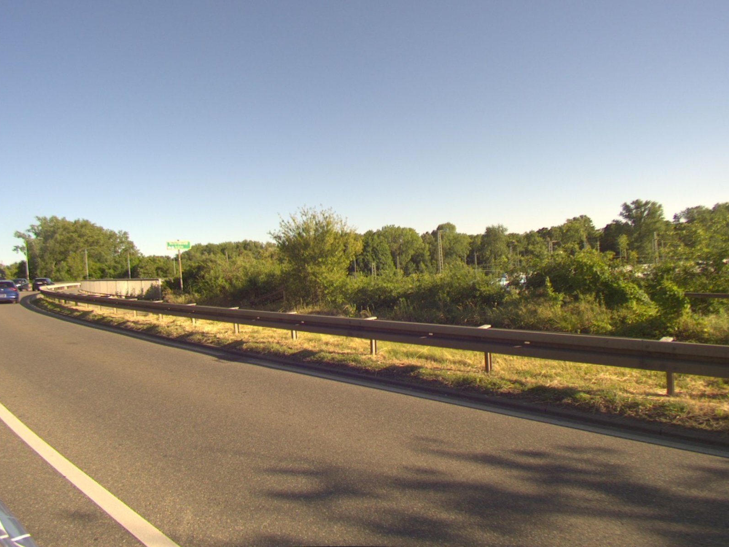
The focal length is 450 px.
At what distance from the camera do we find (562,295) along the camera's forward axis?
9357 millimetres

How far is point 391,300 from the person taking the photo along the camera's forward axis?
40.1 ft

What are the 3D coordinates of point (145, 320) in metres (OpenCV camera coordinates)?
(-6.58, 1.37, 13.34)

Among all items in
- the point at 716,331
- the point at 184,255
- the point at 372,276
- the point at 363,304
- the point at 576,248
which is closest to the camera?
the point at 716,331

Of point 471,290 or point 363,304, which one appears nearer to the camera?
point 471,290

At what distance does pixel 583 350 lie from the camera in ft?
16.8

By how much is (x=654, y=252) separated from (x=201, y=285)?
1416 centimetres

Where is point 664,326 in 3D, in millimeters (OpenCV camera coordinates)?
(5096, 870, 7974)

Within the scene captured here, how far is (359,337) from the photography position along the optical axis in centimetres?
707

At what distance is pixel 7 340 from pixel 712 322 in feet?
49.1

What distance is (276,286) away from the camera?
1658 cm

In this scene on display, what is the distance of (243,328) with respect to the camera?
1080 centimetres

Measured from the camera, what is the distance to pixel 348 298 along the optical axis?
13.0 m

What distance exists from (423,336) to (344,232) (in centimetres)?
757

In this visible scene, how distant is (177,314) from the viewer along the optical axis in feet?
36.4

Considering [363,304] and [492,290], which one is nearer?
[492,290]

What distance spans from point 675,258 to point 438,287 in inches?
201

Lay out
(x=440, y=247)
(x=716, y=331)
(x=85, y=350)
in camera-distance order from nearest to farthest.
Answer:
(x=716, y=331), (x=85, y=350), (x=440, y=247)

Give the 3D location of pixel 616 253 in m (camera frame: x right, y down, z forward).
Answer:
(5.26, -0.41, 9.75)

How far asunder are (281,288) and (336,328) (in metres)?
9.29

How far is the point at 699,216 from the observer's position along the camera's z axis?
9227 millimetres

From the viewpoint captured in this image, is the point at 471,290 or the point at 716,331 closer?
the point at 716,331

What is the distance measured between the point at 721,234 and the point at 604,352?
20.7 feet
